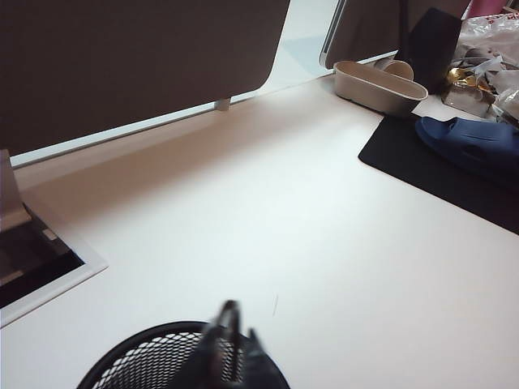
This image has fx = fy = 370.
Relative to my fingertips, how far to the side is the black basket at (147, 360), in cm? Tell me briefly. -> Best guess: 4.5 centimetres to the left.
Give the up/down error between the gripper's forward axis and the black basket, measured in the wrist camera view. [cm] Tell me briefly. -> The black basket is 6.6 centimetres down.
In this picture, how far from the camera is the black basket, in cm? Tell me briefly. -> Maybe 16.6 centimetres.
